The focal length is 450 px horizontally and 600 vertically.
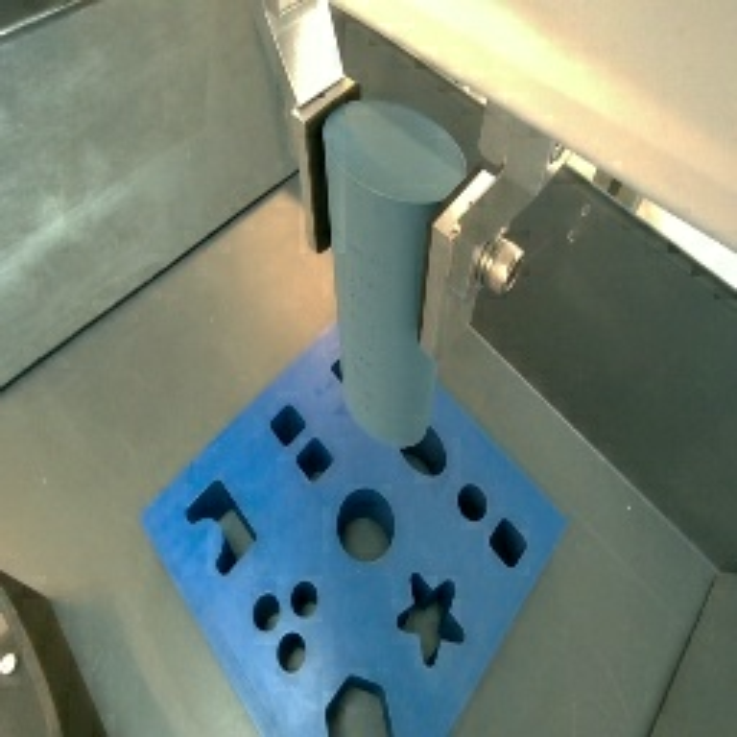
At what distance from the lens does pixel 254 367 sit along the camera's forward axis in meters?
0.455

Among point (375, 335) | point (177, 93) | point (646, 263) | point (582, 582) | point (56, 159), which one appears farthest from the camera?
point (177, 93)

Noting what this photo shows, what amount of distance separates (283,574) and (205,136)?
37.5cm

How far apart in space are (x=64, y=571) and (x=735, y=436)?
1.726 feet

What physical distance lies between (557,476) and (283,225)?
0.365 meters

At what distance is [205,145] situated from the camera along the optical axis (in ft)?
1.655

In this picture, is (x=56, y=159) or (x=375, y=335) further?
(x=56, y=159)

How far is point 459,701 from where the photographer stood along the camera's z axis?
0.289 m

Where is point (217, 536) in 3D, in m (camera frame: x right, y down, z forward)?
(-0.105, 0.093, 0.330)

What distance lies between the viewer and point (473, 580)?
1.054 ft

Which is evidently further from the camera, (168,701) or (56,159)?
(56,159)

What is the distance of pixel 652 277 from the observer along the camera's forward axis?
321mm

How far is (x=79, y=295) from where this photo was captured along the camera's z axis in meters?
0.458

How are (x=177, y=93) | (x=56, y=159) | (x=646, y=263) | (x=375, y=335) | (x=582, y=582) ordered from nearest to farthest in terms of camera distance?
(x=375, y=335), (x=646, y=263), (x=582, y=582), (x=56, y=159), (x=177, y=93)

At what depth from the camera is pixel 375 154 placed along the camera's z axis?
122 mm

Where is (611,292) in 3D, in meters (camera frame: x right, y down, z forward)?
(0.196, -0.044, 0.347)

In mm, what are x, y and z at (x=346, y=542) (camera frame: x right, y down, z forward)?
(-11, 110, 379)

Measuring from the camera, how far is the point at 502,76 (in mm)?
79

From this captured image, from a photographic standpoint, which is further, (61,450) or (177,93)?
(177,93)

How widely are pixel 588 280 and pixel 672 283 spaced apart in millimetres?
59

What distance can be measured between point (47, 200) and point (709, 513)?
60.9 cm

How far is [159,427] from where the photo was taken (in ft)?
1.387

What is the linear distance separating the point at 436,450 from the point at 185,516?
0.665ft
